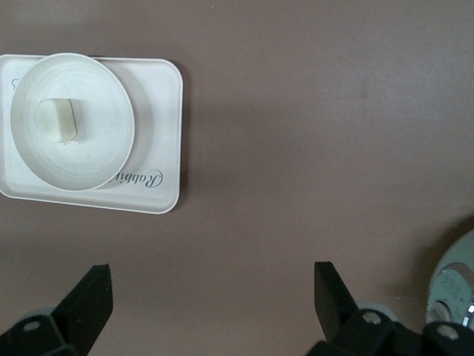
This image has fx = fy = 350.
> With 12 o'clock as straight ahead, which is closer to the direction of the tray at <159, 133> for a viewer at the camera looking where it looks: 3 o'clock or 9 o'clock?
9 o'clock
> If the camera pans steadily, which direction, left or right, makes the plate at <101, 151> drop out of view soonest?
right
